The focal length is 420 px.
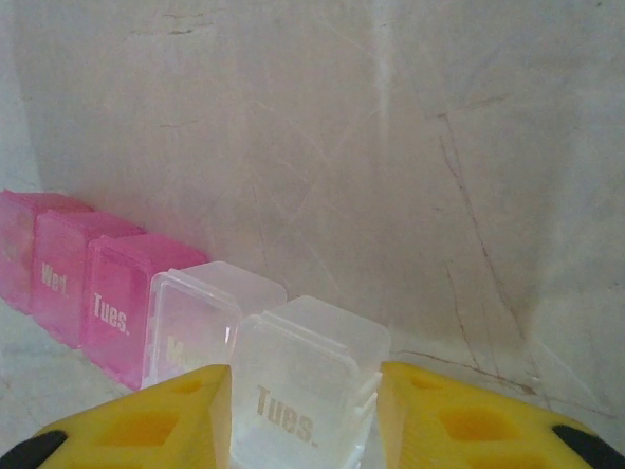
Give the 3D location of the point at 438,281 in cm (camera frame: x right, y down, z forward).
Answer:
(2.7, 1.0, 9.1)

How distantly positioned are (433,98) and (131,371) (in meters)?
0.101

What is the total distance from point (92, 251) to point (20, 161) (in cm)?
9.4

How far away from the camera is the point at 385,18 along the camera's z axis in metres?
0.089

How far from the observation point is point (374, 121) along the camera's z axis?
9.4 cm

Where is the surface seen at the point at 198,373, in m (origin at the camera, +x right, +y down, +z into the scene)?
(-0.023, 0.028, 0.083)

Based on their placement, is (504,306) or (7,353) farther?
(7,353)

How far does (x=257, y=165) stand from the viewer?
4.38 inches

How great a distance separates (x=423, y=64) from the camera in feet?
0.285

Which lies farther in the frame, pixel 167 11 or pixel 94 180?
pixel 94 180

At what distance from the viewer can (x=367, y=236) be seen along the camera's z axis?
98mm

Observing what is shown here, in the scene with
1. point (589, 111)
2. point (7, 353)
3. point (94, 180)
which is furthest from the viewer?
point (7, 353)

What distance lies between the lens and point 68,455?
0.183 feet

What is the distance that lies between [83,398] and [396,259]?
15.2 cm

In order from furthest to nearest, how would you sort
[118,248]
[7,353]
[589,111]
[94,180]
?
[7,353] > [94,180] > [118,248] > [589,111]

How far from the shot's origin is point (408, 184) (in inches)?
3.61

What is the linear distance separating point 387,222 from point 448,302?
22 millimetres

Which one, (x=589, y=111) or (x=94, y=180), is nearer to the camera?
(x=589, y=111)

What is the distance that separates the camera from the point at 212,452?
0.239 feet

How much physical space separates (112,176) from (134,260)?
51 millimetres

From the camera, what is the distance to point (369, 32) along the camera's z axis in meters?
0.091

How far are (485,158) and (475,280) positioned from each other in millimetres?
25

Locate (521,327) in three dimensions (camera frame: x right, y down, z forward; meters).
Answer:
(0.042, 0.019, 0.084)
